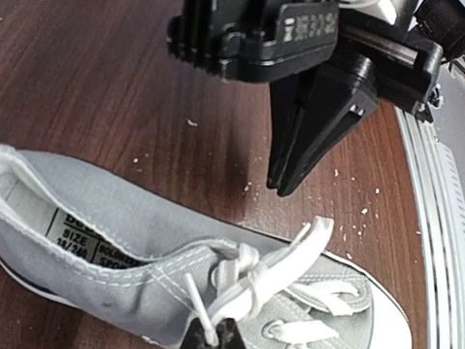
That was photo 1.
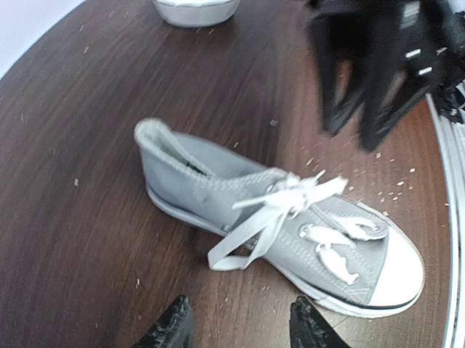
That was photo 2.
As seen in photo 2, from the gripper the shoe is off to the right.
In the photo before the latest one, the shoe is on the left.
